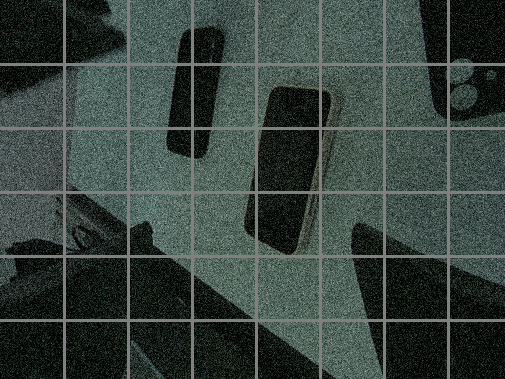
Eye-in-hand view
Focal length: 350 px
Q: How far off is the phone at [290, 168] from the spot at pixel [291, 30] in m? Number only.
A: 0.130
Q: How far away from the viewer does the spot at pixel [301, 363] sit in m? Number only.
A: 0.314
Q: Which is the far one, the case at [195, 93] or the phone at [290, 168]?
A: case
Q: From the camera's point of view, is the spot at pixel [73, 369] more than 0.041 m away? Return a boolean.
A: True
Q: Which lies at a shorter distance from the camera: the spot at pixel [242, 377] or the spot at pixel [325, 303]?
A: spot at pixel [325, 303]
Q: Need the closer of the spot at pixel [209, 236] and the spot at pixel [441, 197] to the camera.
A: spot at pixel [441, 197]
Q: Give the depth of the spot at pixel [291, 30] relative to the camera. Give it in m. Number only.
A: 0.320
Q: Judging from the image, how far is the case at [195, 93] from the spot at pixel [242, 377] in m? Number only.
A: 0.324
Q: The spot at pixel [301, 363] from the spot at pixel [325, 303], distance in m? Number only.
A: 0.067
